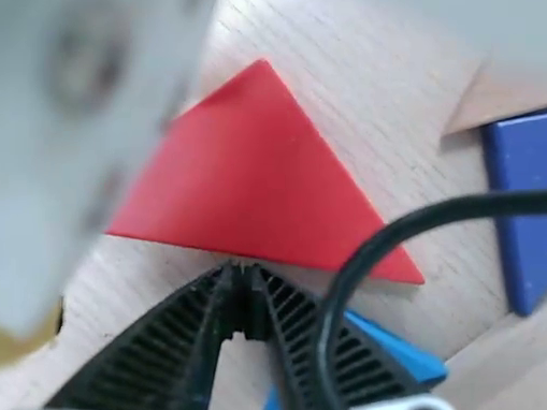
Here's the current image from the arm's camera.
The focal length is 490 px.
* **more distant of the surface at (x=198, y=302) / the surface at (x=318, y=233):** The surface at (x=318, y=233).
* **range the surface at (x=483, y=161) to the surface at (x=493, y=294):** 3.5 cm.
* **the surface at (x=392, y=293) to the red triangle at (x=254, y=169) straight line:** 5.0 cm.
